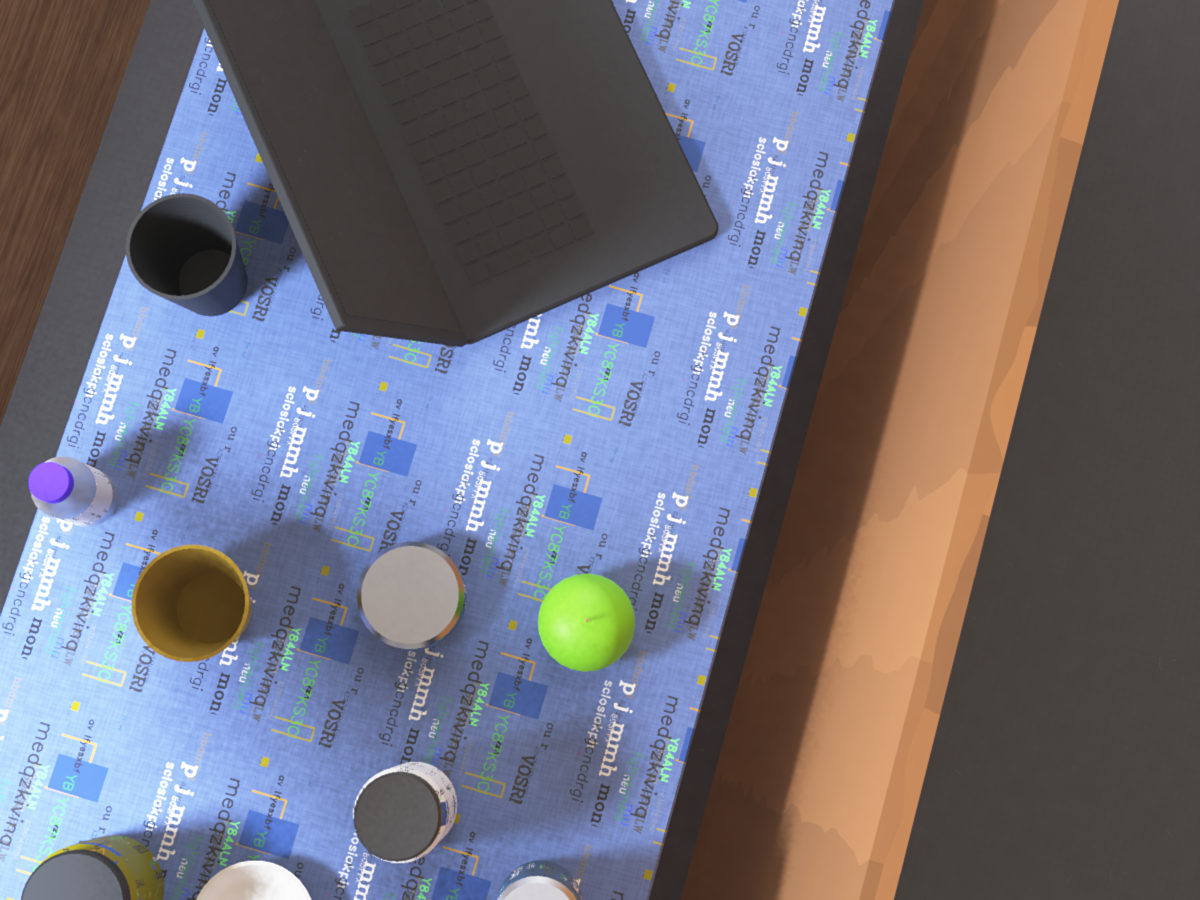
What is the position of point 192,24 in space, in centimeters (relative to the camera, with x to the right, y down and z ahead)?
(-55.7, -58.2, 217.4)

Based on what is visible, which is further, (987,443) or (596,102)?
(596,102)

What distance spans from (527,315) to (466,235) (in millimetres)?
85

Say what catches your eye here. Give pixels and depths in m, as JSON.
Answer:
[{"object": "laptop", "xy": [458, 155], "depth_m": 1.333}, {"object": "can", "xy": [411, 596], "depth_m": 1.254}]

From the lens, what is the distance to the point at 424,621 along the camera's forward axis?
125.1 cm

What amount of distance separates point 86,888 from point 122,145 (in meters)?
1.263

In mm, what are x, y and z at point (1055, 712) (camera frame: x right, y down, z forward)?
(587, 338, 2048)

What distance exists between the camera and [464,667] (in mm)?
1281

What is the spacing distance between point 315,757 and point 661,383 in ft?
1.353

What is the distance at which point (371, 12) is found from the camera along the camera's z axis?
1.353m

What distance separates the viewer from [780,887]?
1.257 m

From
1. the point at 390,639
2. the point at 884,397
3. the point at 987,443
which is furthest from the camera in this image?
the point at 884,397

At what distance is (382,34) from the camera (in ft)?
4.429

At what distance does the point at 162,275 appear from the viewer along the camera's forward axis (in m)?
1.286

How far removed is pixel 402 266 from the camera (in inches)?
49.37

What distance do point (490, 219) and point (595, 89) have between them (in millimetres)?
144

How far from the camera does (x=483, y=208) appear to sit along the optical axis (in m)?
1.328

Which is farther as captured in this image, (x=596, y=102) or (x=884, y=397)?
(x=884, y=397)
